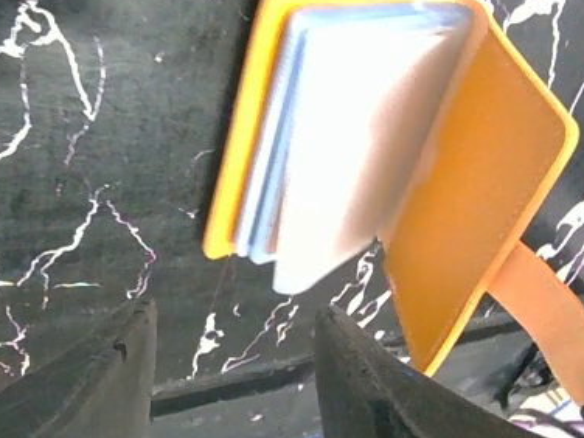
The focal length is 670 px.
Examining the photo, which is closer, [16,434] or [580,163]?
[16,434]

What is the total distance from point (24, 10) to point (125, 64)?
0.106 feet

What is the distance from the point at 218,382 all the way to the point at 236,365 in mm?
15

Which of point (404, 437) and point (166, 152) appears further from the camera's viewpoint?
point (166, 152)

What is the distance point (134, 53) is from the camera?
188 millimetres

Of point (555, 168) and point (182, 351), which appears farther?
point (182, 351)

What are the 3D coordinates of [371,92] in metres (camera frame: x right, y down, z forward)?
(0.026, -0.041, 0.223)

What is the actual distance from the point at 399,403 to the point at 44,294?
0.581ft

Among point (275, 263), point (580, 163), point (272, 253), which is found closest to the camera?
point (272, 253)

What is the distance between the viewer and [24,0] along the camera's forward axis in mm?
164

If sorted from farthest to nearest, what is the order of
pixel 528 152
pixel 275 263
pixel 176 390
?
1. pixel 176 390
2. pixel 275 263
3. pixel 528 152

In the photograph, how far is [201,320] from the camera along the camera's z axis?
28.5 cm

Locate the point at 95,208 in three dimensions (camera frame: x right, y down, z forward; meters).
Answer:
(-0.065, -0.003, 0.218)

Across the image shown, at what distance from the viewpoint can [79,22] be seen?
0.572 ft

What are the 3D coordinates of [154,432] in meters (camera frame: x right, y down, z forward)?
(-0.070, 0.108, 0.333)

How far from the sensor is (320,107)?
21.6cm

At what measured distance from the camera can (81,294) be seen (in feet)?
0.79

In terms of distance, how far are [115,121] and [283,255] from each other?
91 millimetres

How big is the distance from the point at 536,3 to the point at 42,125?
0.18 meters

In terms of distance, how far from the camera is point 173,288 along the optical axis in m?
0.26

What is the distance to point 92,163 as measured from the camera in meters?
0.21

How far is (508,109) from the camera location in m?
0.22

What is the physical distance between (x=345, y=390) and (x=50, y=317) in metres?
0.17
